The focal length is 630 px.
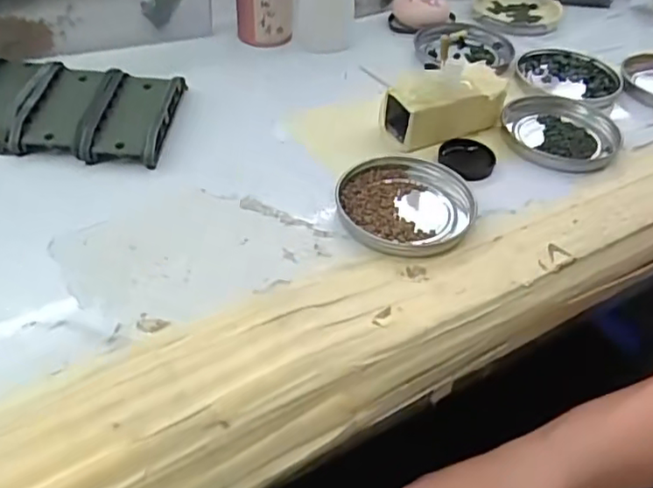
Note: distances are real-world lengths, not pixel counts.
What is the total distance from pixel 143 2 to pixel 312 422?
0.387 metres

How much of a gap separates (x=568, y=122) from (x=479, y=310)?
202 mm

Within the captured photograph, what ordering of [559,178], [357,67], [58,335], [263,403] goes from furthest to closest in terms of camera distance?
[357,67] → [559,178] → [58,335] → [263,403]

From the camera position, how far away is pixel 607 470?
1.092 feet

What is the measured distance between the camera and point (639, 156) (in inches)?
16.43

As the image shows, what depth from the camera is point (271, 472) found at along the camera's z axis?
265mm

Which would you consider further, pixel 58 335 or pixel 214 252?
pixel 214 252

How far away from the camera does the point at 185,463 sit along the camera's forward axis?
0.818 ft

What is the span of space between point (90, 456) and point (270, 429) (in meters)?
0.070

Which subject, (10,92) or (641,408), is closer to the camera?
(641,408)

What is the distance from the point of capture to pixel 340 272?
32.8 centimetres

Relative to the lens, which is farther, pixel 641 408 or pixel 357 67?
pixel 357 67

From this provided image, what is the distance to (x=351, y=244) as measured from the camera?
1.122ft

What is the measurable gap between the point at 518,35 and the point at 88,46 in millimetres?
356

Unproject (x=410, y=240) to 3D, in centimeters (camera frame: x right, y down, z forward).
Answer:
(4.6, -0.2, 34.2)

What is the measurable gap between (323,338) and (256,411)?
46 mm

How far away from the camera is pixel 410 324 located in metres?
0.302

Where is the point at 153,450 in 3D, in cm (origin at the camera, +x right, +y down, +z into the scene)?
(-6.7, 8.1, 24.8)

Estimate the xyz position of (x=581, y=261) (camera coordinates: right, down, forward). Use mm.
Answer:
(141, 9, 344)

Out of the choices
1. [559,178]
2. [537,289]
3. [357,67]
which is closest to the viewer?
[537,289]

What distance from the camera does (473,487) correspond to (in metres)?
0.327

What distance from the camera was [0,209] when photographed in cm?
35.0

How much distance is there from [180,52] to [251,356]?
0.962 feet
